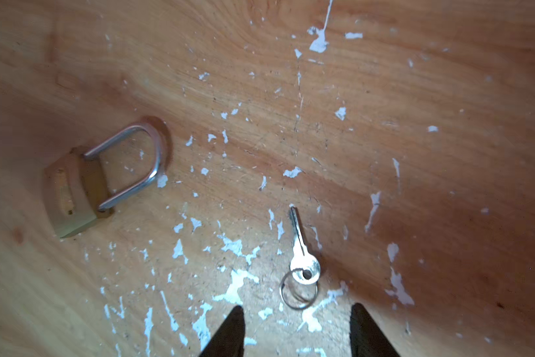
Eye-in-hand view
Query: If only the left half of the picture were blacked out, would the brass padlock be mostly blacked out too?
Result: yes
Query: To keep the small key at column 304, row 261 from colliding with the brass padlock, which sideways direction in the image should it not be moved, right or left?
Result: left
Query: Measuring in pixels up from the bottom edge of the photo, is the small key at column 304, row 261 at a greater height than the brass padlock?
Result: no
